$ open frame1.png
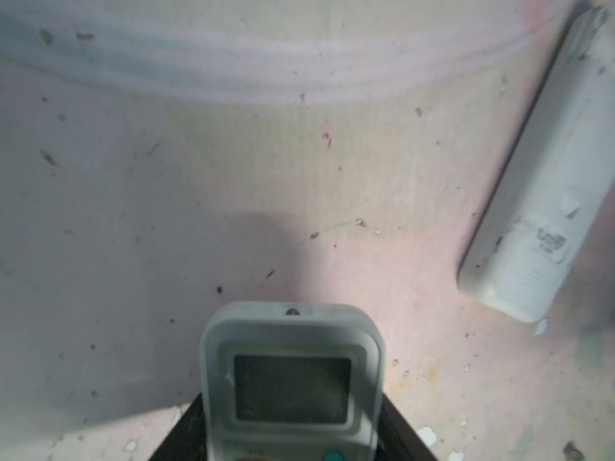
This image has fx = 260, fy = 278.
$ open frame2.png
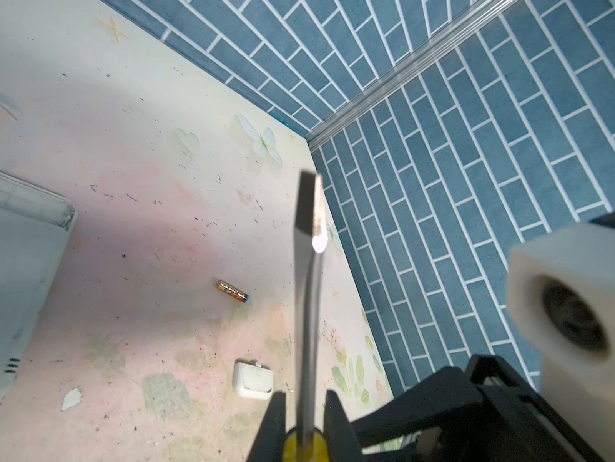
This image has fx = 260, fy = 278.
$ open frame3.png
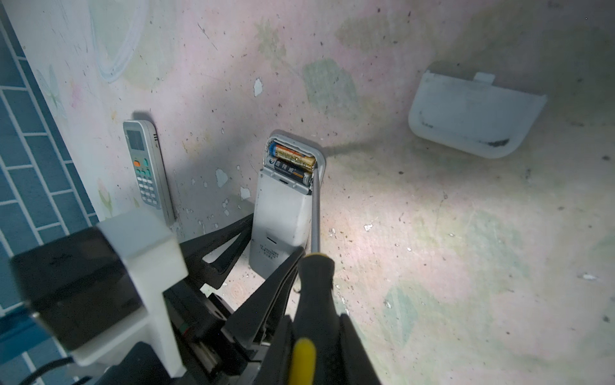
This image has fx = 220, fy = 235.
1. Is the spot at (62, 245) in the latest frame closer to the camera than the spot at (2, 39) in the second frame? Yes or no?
Yes
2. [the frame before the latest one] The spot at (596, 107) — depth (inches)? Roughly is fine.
19 inches
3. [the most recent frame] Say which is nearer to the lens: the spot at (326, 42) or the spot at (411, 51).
The spot at (411, 51)
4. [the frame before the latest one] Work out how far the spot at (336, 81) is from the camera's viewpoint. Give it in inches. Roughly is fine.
25 inches
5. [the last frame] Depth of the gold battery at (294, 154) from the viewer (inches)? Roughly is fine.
7 inches
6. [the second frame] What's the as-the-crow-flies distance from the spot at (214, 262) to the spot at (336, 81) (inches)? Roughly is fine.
20 inches
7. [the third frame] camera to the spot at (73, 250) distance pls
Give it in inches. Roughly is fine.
3 inches
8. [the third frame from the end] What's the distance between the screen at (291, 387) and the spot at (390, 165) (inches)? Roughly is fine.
3 inches
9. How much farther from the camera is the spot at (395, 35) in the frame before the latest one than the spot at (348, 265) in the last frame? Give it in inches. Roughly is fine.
15 inches
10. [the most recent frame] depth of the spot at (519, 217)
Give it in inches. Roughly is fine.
5 inches
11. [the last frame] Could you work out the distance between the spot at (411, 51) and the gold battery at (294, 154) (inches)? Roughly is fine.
4 inches
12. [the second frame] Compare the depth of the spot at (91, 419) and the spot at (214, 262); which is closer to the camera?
The spot at (91, 419)
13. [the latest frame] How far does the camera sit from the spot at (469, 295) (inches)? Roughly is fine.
6 inches
